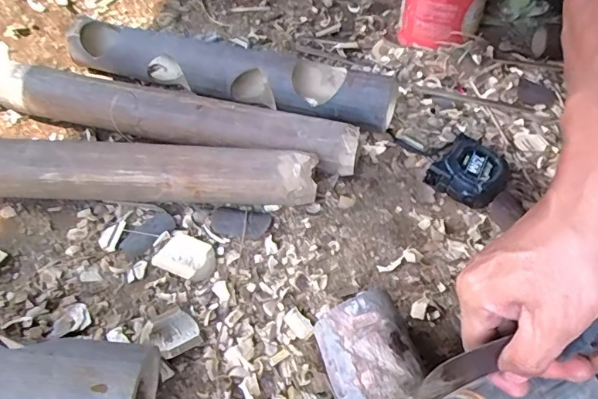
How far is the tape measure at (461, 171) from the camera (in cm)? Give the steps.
Edge pixels: (441, 156), (501, 192)
True size ≈ 8.5 cm
Size in pixels = √((501 − 441)² + (192 − 156)²) = 70 px
Focal length ≈ 490 px
Distance from the camera = focal length × true size / size in pixels = 490 × 8.5 / 70 = 59.5 cm
